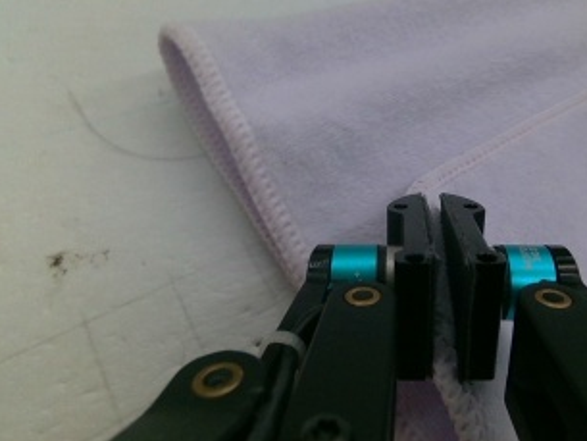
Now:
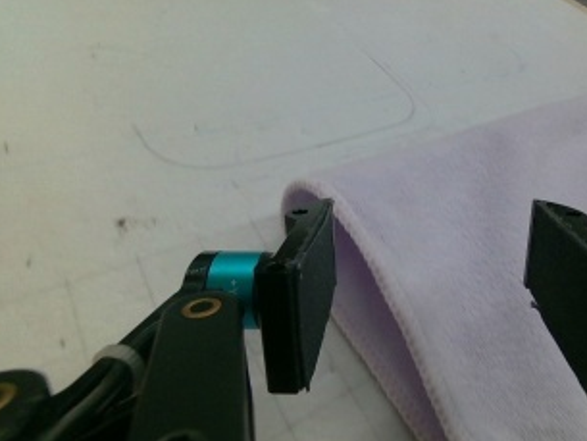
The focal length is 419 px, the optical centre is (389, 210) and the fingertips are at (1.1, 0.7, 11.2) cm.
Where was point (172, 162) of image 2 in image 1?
[128, 154]
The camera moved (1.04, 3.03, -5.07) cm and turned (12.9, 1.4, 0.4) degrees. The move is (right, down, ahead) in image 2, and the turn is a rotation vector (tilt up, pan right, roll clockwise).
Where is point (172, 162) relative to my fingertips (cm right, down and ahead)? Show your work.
In image 1: (128, 154)
Lens distortion: small
Corrected for the turn = (128, 154) rotated by (-12.9, -1.4, -0.4) degrees = (115, 251)
Shift in y = 251 - 162 = 89 px
Pixels from centre = 251 - 210 = 41 px
Depth = (focal length * move down - pixels from centre * move ahead) / shift = (419 * 3.03 - 41 * (-5.07)) / 89 = (1269.57 - (-207.87)) / 89 = 1477.44 / 89 = 16.6 cm
Right of the camera = (x - centre x) * depth / focal length = (172 - 389) * 16.6 / 419 = -8.6 cm
Down from the camera = (y - centre y) * depth / focal length = (162 - 210) * 16.6 / 419 = -1.9 cm
From the fingertips = (right, down, depth) - fingertips = (-8.6, -1.9, 16.6) - (1.1, 0.7, 11.2) = (-9.7, -2.6, 5.4) cm
Between the fingers? no
